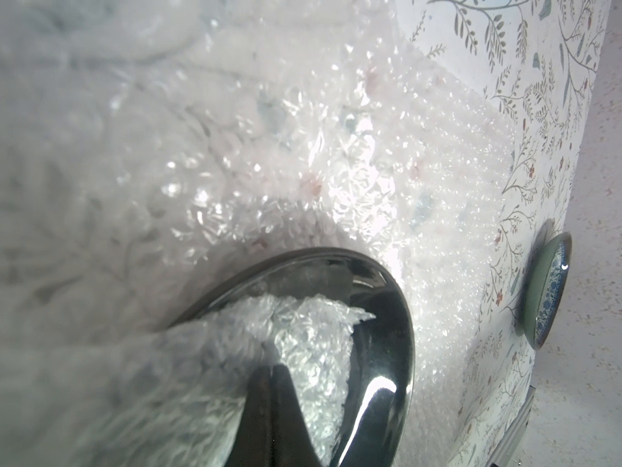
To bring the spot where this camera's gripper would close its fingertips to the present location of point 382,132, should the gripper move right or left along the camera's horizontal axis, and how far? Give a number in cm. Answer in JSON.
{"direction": "right", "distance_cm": 3.9}

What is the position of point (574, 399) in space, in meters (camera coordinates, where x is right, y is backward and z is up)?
(0.475, -0.537, -0.284)

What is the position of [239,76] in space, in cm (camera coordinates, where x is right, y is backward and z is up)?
(-2.0, -7.0, 4.1)

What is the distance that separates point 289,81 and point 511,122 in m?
0.24

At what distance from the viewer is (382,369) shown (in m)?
0.14

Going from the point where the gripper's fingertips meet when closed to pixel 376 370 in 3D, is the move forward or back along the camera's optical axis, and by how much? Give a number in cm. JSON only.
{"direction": "forward", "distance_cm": 3.9}

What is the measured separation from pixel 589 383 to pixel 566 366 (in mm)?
36

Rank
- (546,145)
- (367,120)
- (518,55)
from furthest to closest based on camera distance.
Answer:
(546,145), (518,55), (367,120)

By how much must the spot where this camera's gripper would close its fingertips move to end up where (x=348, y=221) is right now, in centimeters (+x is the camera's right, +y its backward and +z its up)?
(2.5, -1.2, 5.4)

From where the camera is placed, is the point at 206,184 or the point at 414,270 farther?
the point at 414,270

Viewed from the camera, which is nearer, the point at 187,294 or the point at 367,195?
the point at 187,294

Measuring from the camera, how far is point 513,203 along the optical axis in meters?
0.28

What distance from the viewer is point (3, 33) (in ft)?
0.14

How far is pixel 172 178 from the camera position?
0.207 feet

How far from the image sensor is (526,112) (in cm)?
26.2

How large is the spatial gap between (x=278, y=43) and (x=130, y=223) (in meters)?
0.06

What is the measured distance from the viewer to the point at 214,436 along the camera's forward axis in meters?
0.08

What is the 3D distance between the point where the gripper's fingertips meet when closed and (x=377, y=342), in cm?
5.5

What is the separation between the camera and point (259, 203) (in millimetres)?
80

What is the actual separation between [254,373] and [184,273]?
4.2 centimetres

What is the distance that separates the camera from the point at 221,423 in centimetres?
7.7

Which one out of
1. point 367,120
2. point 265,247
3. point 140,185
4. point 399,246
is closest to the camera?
point 140,185

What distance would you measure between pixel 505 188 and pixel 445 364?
0.16 m

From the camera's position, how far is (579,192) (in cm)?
48.0

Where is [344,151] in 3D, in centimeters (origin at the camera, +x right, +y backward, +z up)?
(1.2, -9.9, 2.9)

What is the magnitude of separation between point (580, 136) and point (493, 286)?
1.014ft

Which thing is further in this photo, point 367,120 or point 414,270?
point 414,270
